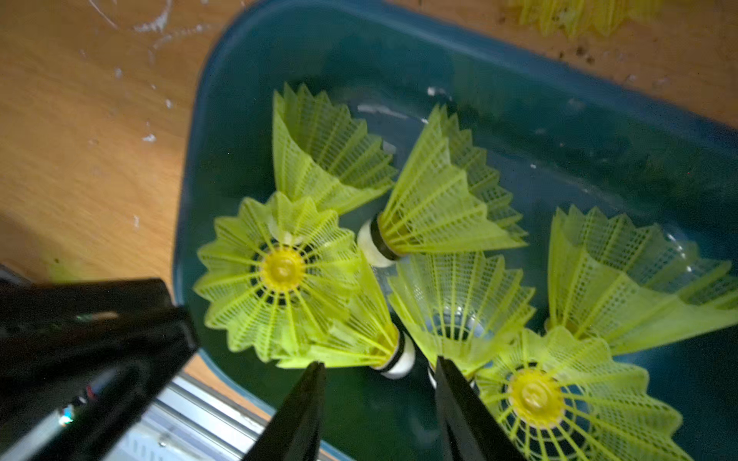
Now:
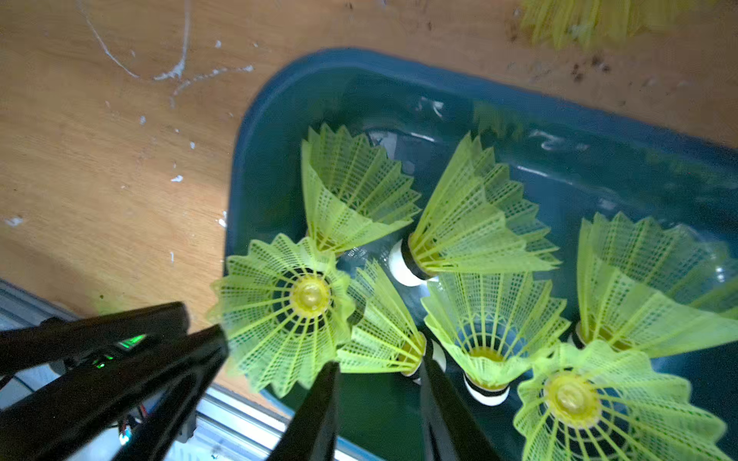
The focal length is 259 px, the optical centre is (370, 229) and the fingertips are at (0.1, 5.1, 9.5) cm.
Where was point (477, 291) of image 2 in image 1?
[449, 279]
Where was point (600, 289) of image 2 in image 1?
[568, 277]
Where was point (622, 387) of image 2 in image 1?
[584, 383]
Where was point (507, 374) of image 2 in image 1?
[471, 365]
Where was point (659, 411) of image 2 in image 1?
[618, 407]
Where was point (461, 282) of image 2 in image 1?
[433, 268]
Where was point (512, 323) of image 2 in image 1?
[481, 315]
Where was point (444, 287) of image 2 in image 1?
[415, 271]
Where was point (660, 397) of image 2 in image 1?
[620, 390]
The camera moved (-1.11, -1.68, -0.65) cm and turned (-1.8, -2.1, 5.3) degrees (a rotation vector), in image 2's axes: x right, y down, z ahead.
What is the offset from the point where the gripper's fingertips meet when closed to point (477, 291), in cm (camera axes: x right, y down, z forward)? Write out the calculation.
Same point in image 1: (449, 279)
Lens distortion: small
Without the rotation = (449, 279) rotated by (1.8, 2.1, -5.3) degrees = (463, 263)
Shift in y = 263 − 291 = -28 px
Pixels from centre = 263 − 229 = 34 px
Depth = (focal length × move down − pixels from centre × move ahead) ÷ shift = (259 × (-1.68) − 34 × (-0.65)) ÷ (-28) = (-435.12 − (-22.1)) ÷ (-28) = -413.02 ÷ (-28) = 14.8 cm
Right of the camera ≈ 6.2 cm
Down from the camera ≈ 3.3 cm
Offset = (right, down, depth) − fingertips = (6.2, 3.3, 14.8) − (0.1, 5.1, 9.5) = (6.1, -1.8, 5.3) cm
Between the fingers? no
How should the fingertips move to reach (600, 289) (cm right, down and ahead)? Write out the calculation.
Same point in image 1: (568, 277)
Lens distortion: small
Without the rotation = (568, 277) rotated by (1.8, 2.1, -5.3) degrees = (586, 251)
Shift in y = 251 − 289 = -38 px
Pixels from centre = 251 − 229 = 22 px
Depth = (focal length × move down − pixels from centre × move ahead) ÷ shift = (259 × (-1.68) − 22 × (-0.65)) ÷ (-38) = (-435.12 − (-14.3)) ÷ (-38) = -420.82 ÷ (-38) = 11.1 cm
Right of the camera ≈ 9.9 cm
Down from the camera ≈ 2.4 cm
Offset = (right, down, depth) − fingertips = (9.9, 2.4, 11.1) − (0.1, 5.1, 9.5) = (9.8, -2.7, 1.6) cm
Between the fingers? no
